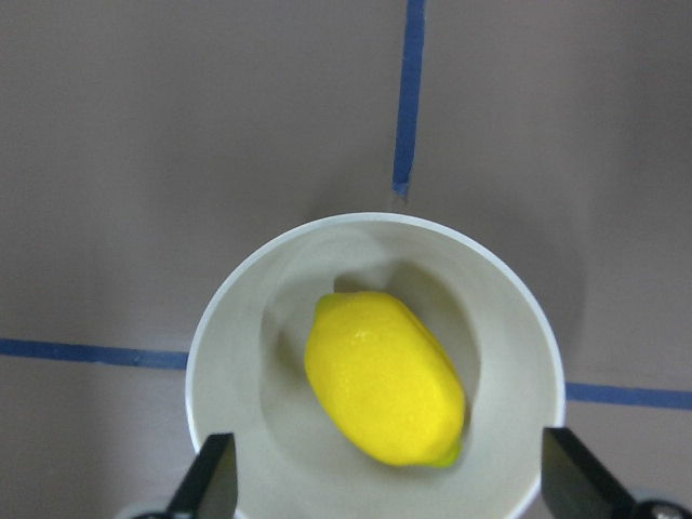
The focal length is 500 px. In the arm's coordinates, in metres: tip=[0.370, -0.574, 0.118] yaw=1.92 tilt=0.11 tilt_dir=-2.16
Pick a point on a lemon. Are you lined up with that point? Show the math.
Lemon: at (384, 377)
Going straight down, the gripper lands at: (385, 394)
Offset right in the picture ≈ 0.001 m
Offset up in the picture ≈ 0.007 m
Picture right, in the arm's axes = (cos(yaw), sin(yaw)) = (cos(1.92), sin(1.92)) = (-0.342, 0.940)
Picture up, in the arm's axes = (-sin(yaw), cos(yaw)) = (-0.940, -0.342)
Move = offset right × picture right + offset up × picture up = 0.001 × (-0.342, 0.940) + 0.007 × (-0.940, -0.342) = (-0.007, -0.001) m
Target = tip + move = (0.370, -0.574) + (-0.007, -0.001) = (0.363, -0.575) m
Length of the move = √((-0.007)² + (-0.001)²) = 0.007 m
Lined up (within 0.02 m)? 0.007 < 0.02, so yes
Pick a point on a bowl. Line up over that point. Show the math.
Bowl: at (373, 223)
Going straight down, the gripper lands at: (385, 394)
Offset right in the picture ≈ -0.003 m
Offset up in the picture ≈ 0.071 m
Picture right, in the arm's axes = (cos(yaw), sin(yaw)) = (cos(1.92), sin(1.92)) = (-0.342, 0.940)
Picture up, in the arm's axes = (-sin(yaw), cos(yaw)) = (-0.940, -0.342)
Move = offset right × picture right + offset up × picture up = -0.003 × (-0.342, 0.940) + 0.071 × (-0.940, -0.342) = (-0.066, -0.027) m
Target = tip + move = (0.370, -0.574) + (-0.066, -0.027) = (0.304, -0.601) m
Length of the move = √((-0.066)² + (-0.027)²) = 0.071 m
Lined up before moving (within 0.02 m)? 0.071 ≥ 0.02, so no
